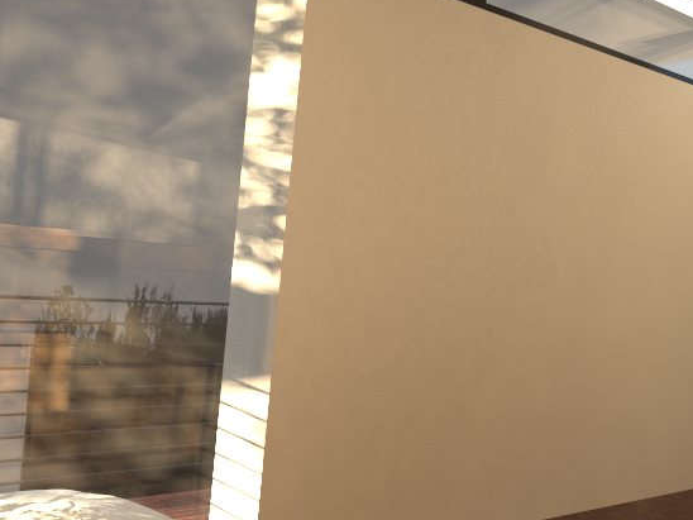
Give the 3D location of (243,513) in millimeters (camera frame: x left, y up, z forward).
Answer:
(319, -795, 3592)

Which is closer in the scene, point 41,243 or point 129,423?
point 41,243

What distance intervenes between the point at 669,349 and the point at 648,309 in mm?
299

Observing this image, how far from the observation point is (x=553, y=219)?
4.47m

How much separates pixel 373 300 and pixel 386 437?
1.62 ft

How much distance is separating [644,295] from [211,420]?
2328 mm

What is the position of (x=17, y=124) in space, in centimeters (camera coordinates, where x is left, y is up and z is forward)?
(81, 34, 302)

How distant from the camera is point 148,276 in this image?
3.30m

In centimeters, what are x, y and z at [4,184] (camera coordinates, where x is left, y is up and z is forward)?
(84, 19, 301)

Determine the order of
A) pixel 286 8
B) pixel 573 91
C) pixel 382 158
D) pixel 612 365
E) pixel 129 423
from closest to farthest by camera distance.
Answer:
1. pixel 129 423
2. pixel 286 8
3. pixel 382 158
4. pixel 573 91
5. pixel 612 365

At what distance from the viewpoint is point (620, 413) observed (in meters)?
4.93

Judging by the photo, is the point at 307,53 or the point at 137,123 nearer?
the point at 137,123

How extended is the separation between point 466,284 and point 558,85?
924 mm

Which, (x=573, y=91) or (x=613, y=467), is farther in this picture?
(x=613, y=467)

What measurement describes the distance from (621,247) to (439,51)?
1404 mm

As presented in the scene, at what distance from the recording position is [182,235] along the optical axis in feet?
11.0

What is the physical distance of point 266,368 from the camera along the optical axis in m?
3.60

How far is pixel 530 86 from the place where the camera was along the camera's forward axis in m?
4.30

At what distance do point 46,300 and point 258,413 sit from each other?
0.80 m

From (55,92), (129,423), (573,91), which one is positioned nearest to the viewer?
(55,92)

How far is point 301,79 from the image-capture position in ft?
11.7

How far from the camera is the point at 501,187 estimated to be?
4.24m

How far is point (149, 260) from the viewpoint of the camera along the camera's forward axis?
10.8 ft
